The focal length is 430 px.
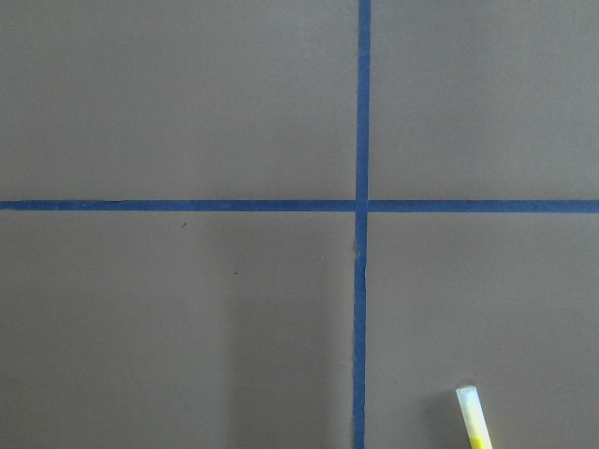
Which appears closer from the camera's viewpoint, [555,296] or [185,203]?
[555,296]

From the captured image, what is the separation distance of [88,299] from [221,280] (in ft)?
0.43

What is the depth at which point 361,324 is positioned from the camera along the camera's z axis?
366 millimetres

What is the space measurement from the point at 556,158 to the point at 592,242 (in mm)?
72

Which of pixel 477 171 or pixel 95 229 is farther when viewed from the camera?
pixel 95 229

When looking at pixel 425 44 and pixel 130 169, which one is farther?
pixel 130 169

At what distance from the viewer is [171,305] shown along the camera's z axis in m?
0.39

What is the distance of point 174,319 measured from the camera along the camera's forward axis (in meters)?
0.39

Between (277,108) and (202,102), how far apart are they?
69 millimetres

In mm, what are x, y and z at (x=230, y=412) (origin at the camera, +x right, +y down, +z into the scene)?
(-61, 169, 382)

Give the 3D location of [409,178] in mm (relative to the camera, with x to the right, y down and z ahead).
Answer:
(92, -37, 360)

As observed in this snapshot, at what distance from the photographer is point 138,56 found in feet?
1.31

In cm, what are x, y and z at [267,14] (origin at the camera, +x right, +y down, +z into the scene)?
(-2.9, -18.4, 38.2)

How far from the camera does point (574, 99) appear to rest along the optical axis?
0.34 meters

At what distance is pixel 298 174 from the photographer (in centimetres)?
37.5

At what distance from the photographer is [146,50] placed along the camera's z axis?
39.9 cm

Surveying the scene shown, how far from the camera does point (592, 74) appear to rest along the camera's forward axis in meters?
0.34

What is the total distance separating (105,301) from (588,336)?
41.3 cm

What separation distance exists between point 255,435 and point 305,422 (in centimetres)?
4.7

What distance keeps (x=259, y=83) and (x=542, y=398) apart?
35.1 cm

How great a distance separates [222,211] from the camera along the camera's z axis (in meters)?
0.39
